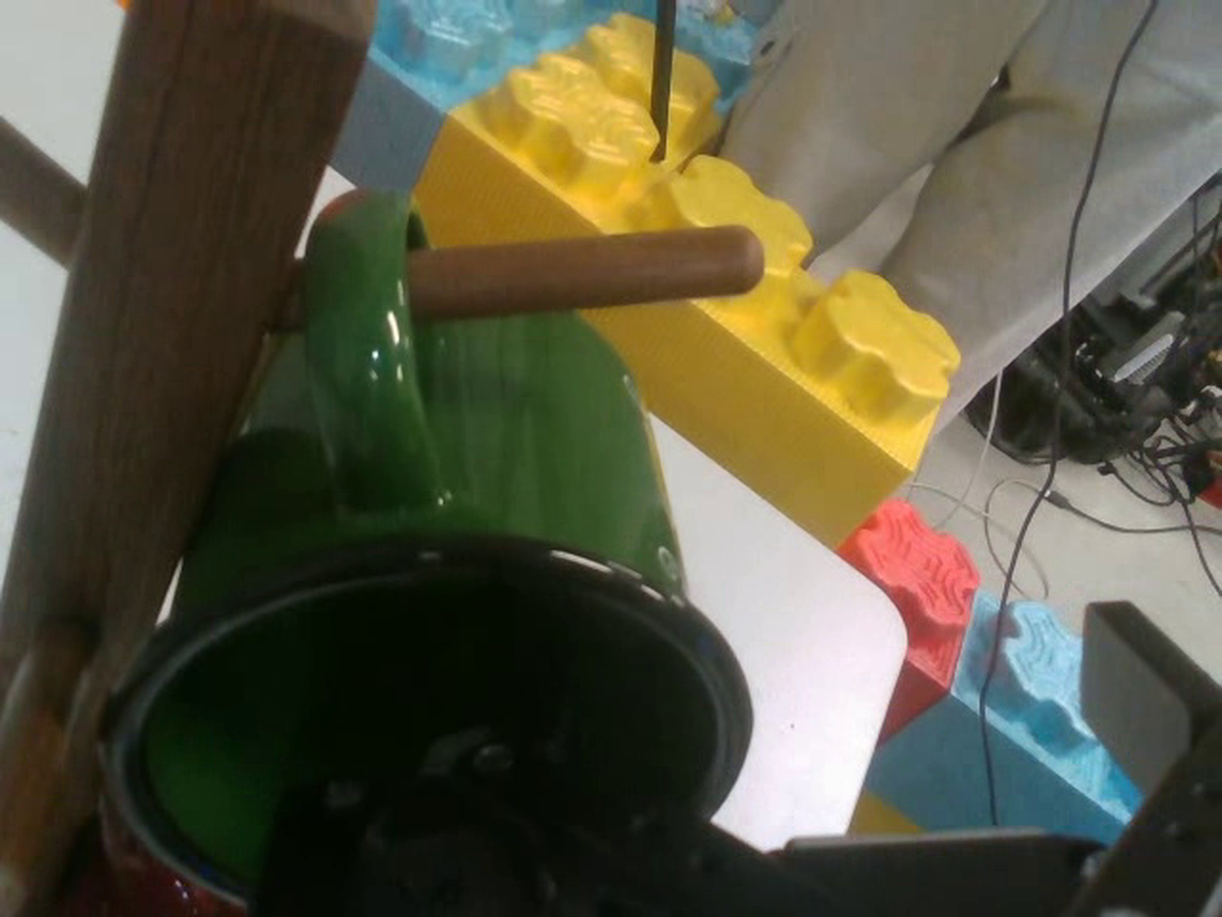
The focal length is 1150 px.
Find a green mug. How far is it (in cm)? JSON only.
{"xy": [430, 564], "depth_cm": 13.3}
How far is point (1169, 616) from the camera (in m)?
1.781
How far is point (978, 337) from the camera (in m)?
0.940
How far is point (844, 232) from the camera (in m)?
0.964
